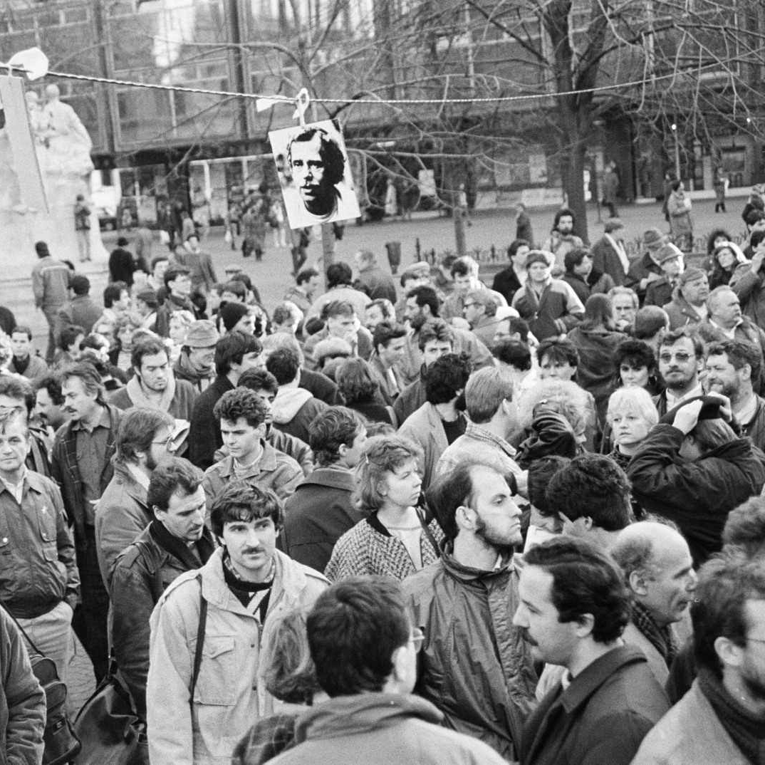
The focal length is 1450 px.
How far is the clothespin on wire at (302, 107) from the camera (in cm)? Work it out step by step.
Edges: (307, 89), (299, 126)
Real size ~ 27.5 cm
Size in pixels = sqrt((307 - 299)**2 + (126 - 89)**2) = 38 px
Depth = focal length * real size / size in pixels = 1450 * 27.5 / 38 = 1049.3 cm
